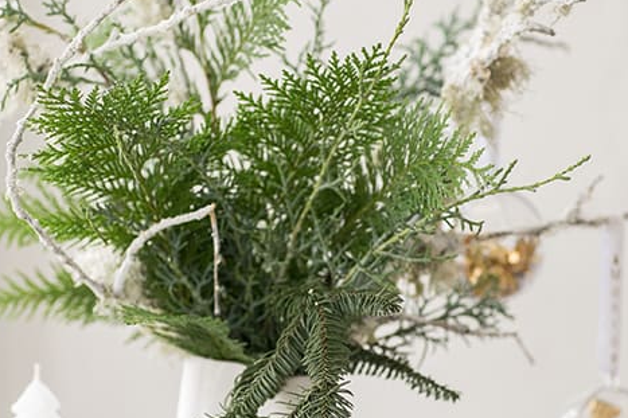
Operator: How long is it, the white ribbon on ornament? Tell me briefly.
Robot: Approximately 0.10 m.
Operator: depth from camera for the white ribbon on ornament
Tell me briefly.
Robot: Around 1.31 m.
